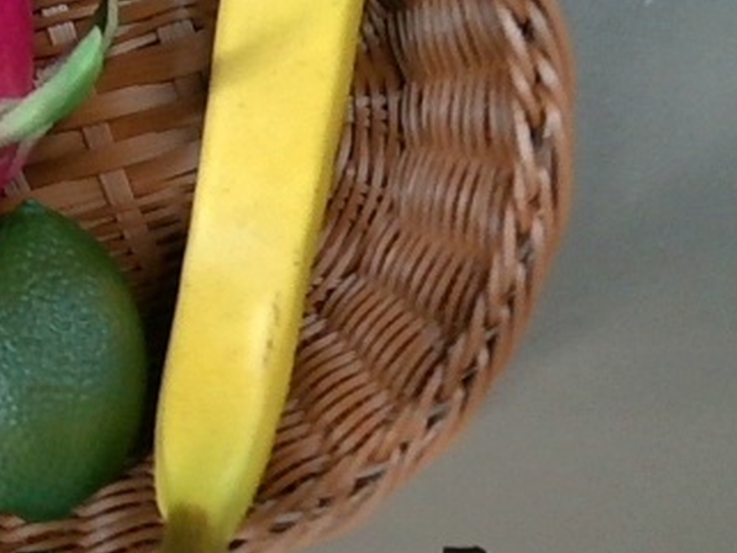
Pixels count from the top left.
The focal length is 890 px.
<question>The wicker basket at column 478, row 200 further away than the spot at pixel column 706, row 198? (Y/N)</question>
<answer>N.</answer>
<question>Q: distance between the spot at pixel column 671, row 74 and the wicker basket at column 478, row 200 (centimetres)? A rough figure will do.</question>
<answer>My estimate is 10 cm.</answer>
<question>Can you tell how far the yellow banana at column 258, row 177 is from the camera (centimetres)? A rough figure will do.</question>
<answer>Roughly 22 cm from the viewpoint.</answer>
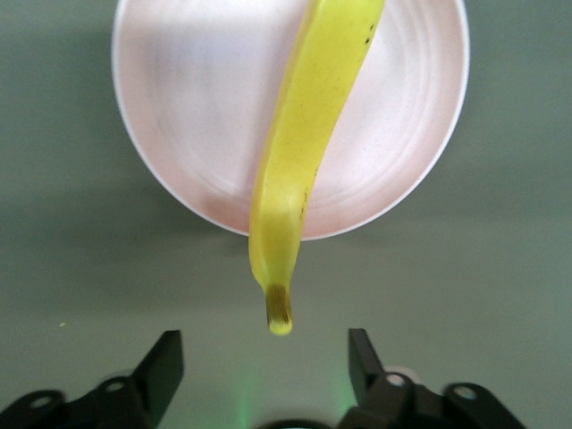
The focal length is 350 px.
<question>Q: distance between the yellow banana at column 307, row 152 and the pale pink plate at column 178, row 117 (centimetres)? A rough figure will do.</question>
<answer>My estimate is 9 cm.</answer>
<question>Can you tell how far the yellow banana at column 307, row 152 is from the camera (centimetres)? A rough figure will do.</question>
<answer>Roughly 20 cm from the viewpoint.</answer>
